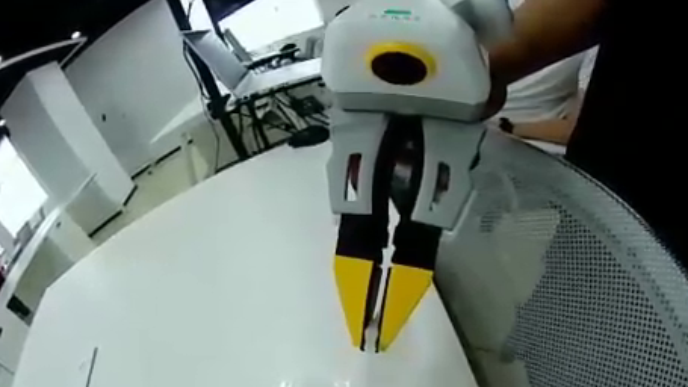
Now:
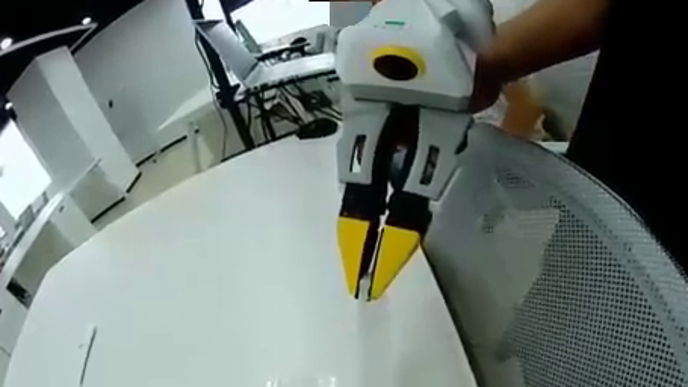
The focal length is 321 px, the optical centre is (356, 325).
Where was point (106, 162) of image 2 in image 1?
[101, 176]
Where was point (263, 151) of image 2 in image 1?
[257, 161]
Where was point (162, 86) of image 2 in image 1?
[154, 98]
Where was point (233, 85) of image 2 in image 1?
[223, 95]
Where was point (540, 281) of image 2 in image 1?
[540, 284]
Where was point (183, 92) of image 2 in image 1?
[175, 104]
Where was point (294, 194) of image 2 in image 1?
[289, 203]
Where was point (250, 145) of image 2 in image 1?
[243, 155]
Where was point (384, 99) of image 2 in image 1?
[380, 108]
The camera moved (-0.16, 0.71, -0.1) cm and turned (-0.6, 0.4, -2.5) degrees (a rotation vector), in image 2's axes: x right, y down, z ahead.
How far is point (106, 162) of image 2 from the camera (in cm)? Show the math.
Same point in image 1: (101, 176)
Lens distortion: too large to triangulate
Estimated depth ~ 258.6 cm
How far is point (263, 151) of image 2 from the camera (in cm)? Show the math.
Same point in image 1: (257, 161)
Lens distortion: too large to triangulate
Estimated depth ~ 66.4 cm
